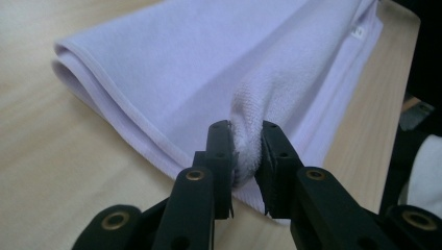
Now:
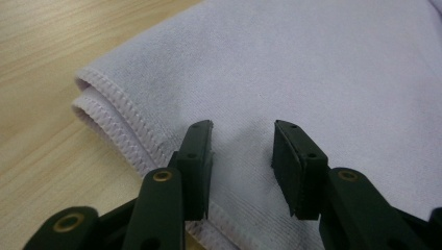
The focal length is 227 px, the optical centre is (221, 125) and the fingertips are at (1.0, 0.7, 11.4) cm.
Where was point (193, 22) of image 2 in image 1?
[147, 18]
